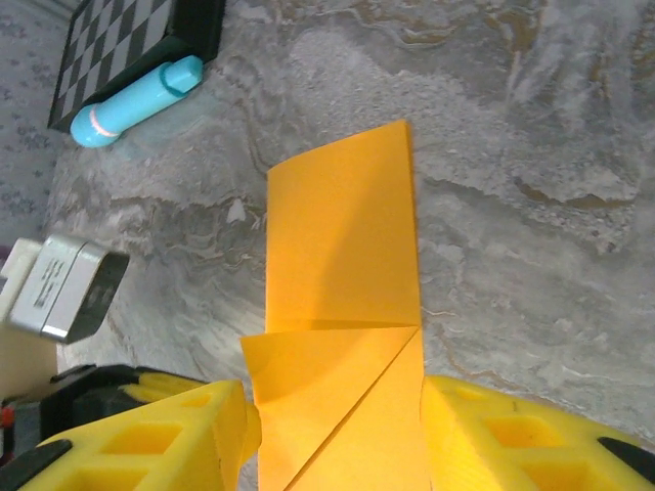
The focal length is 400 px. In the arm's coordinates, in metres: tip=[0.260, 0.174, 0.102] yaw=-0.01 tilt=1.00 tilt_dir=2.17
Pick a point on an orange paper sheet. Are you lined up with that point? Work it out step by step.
Orange paper sheet: at (335, 365)
Where the gripper would land if lowered straight down: (480, 386)
Offset right in the image: about -0.071 m
Offset up in the image: about 0.010 m
Image right, in the arm's axes = (cos(yaw), sin(yaw)) = (cos(-0.01), sin(-0.01)) = (1.000, -0.010)
Image up, in the arm's axes = (-sin(yaw), cos(yaw)) = (0.010, 1.000)
Move = offset right * image right + offset up * image up = -0.071 * (1.000, -0.010) + 0.010 * (0.010, 1.000) = (-0.071, 0.011) m
Target = tip + move = (0.260, 0.174) + (-0.071, 0.011) = (0.189, 0.185) m
Length of the move = sqrt((-0.071)^2 + 0.011^2) = 0.072 m
Lined up (within 0.02 m)? 0.072 >= 0.02, so no
